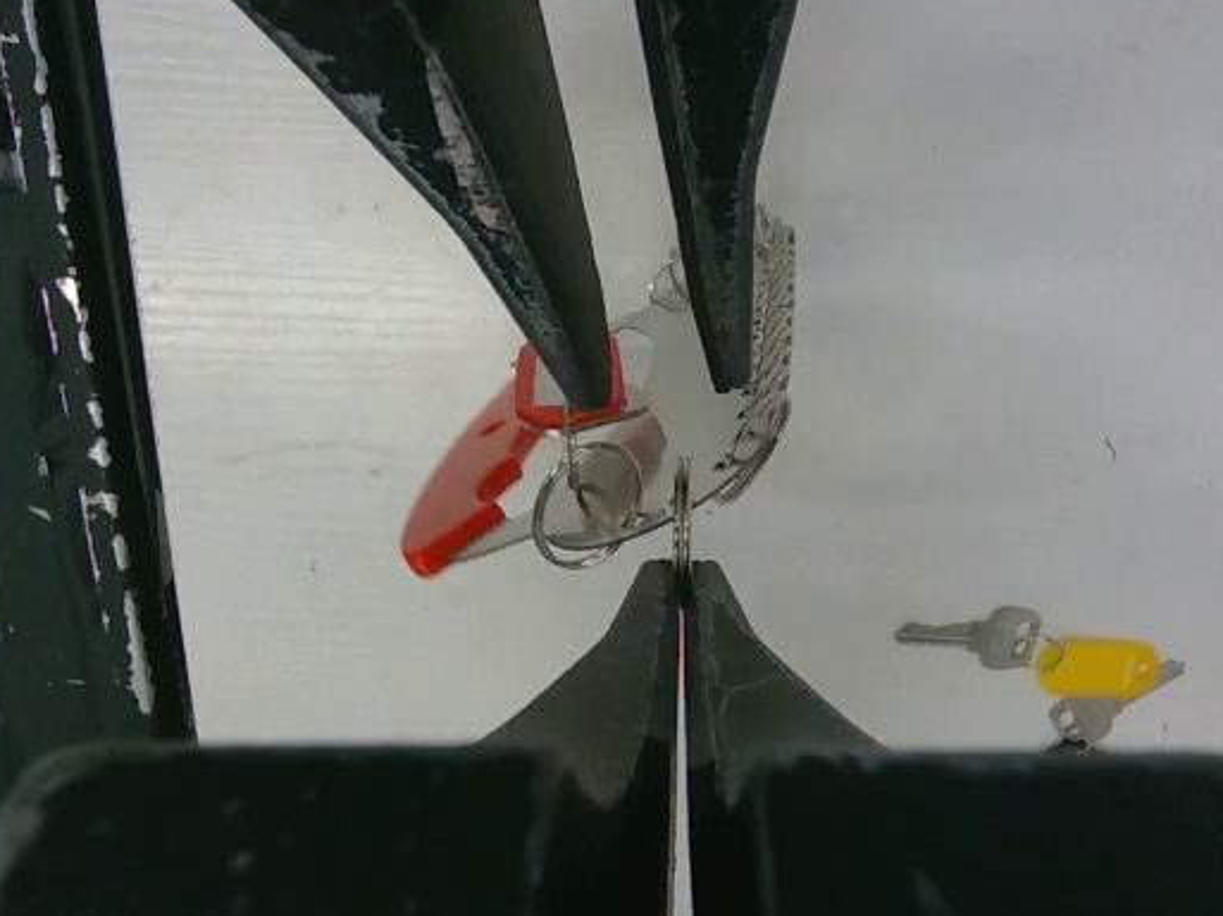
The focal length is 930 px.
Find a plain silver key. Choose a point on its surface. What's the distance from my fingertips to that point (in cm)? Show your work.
Where the fingertips would meet: at (684, 578), depth ≈ 14.9 cm
Plain silver key: at (1000, 638), depth ≈ 33.6 cm
Ahead = object depth - fingertip depth = 33.6 - 14.9 = 18.7 cm
Right of the fingertips ≈ 11.2 cm
Down from the fingertips ≈ 4.3 cm
Straight-line distance = √(ahead² + right² + down²) = √(18.7² + 11.2² + 4.3²) = 22.2 cm
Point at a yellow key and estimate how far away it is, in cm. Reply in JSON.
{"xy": [1073, 666], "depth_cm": 34.1}
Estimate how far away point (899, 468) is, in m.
0.307
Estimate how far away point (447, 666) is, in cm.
32.0
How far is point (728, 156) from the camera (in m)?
0.093
